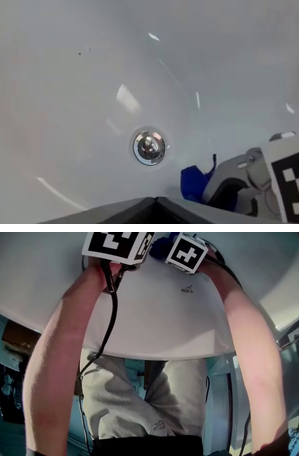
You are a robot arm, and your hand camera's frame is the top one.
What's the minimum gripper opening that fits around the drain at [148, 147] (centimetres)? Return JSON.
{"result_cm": 7.6}
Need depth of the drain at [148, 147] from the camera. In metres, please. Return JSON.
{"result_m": 0.356}
